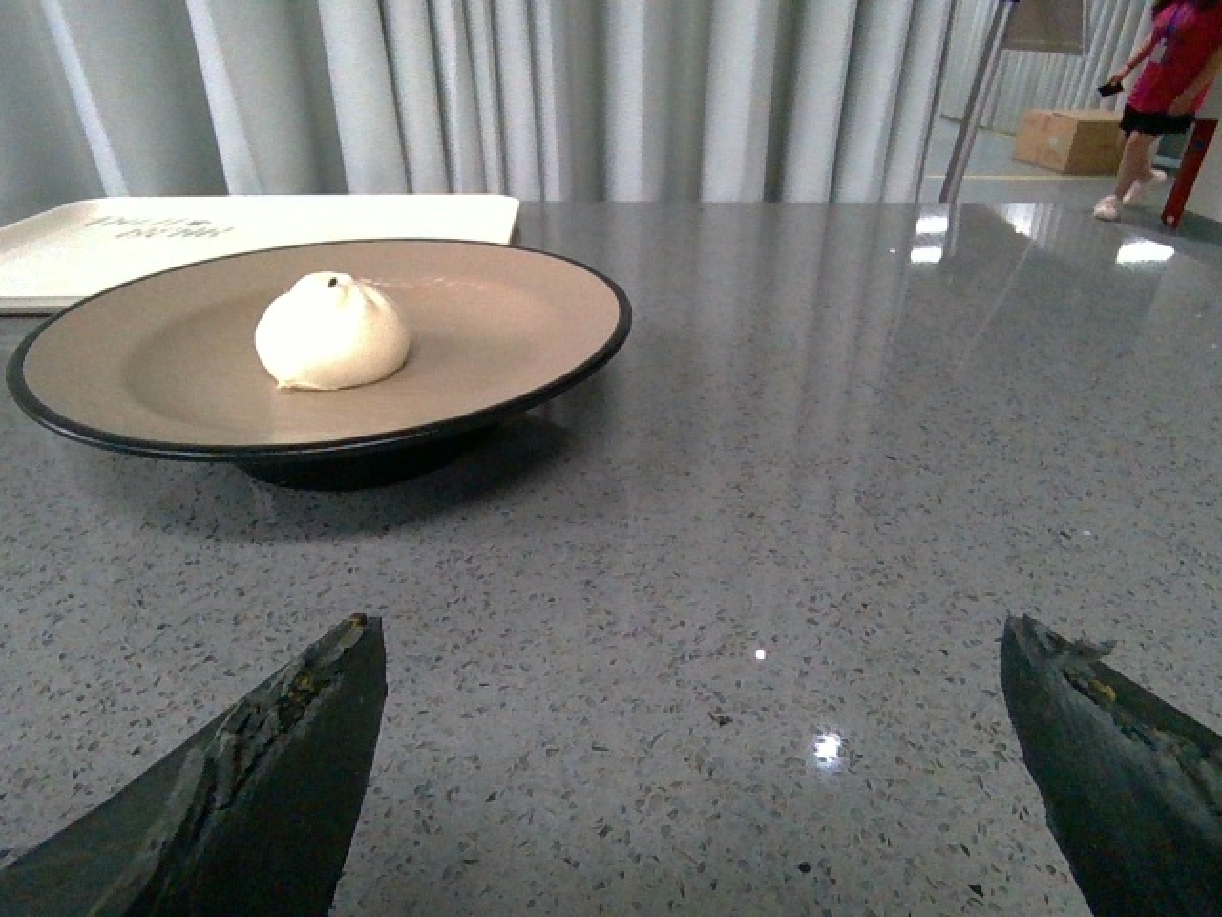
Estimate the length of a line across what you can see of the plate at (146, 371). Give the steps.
Real span ≈ 20.9 cm
Opposite edges: (32, 415), (625, 297)
Span in pixels = √((625 - 32)² + (415 - 297)²) = 605 px
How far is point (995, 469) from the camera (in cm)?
29.2
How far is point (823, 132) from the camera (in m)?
0.687
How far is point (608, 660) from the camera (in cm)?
20.2
